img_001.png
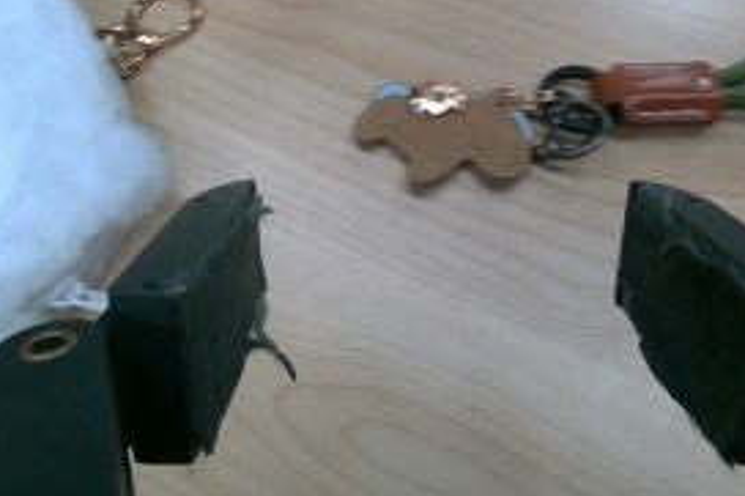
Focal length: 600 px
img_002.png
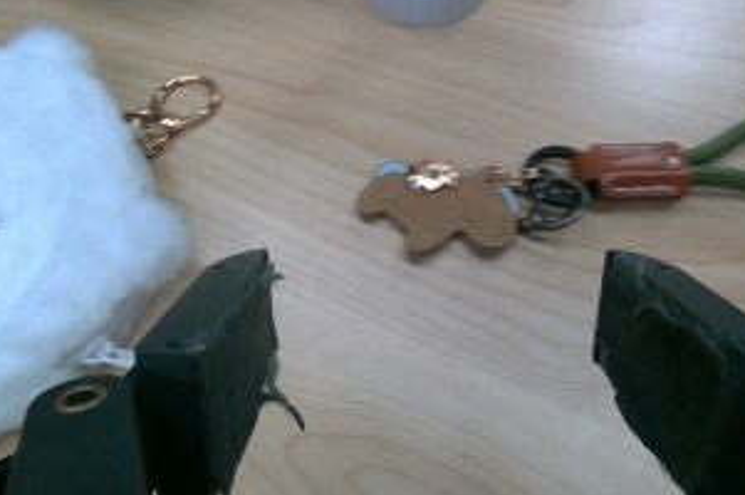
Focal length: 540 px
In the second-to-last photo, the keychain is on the right.
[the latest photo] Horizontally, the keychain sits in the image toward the right.
